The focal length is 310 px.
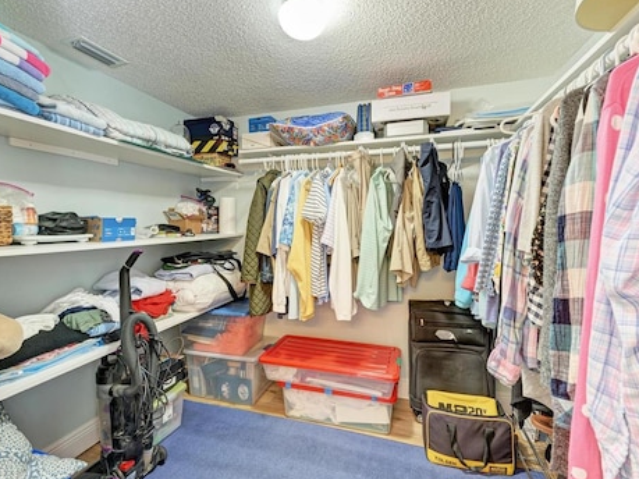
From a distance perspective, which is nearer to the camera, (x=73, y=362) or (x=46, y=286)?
(x=73, y=362)

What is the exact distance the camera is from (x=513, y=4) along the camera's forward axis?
1253mm

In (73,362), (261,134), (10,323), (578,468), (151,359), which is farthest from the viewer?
(261,134)

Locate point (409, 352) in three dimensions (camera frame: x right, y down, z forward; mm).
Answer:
(578, 716, 2055)

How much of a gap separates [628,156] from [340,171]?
1468 millimetres

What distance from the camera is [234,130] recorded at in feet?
8.09

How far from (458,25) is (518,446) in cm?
213

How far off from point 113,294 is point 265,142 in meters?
1.35

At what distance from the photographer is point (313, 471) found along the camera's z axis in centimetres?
163

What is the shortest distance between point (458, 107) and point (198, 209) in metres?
1.99

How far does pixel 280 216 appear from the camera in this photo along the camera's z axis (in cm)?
195

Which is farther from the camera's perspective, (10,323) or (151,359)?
(151,359)

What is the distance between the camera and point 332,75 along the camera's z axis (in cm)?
186

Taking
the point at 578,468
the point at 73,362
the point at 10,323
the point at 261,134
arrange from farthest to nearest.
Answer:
the point at 261,134 > the point at 73,362 > the point at 10,323 > the point at 578,468

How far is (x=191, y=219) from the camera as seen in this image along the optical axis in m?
2.23

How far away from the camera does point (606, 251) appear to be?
0.57 m

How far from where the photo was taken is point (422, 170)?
182cm

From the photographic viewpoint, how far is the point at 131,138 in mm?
1602

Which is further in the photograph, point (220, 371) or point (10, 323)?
point (220, 371)

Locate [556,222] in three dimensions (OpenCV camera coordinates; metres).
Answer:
(0.59, -0.05, 0.79)

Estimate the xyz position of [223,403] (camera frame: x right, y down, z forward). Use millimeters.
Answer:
(-674, 1127, 2239)

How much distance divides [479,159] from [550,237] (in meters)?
1.52

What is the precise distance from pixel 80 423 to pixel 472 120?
9.27 feet
